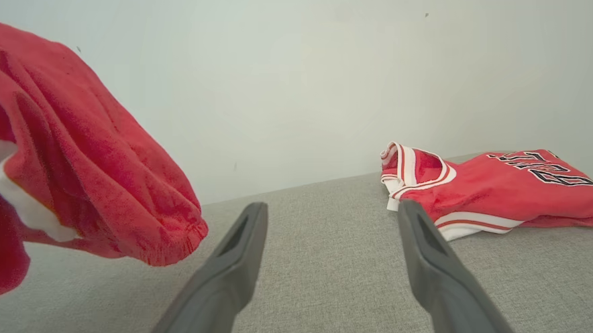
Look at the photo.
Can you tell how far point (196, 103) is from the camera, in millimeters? 610 mm
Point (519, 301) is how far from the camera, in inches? 8.0 in
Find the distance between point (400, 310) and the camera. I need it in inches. 8.7 in
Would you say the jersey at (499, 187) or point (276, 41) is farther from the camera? Point (276, 41)
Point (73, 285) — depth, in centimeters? 33.8 cm
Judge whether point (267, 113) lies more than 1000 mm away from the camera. No
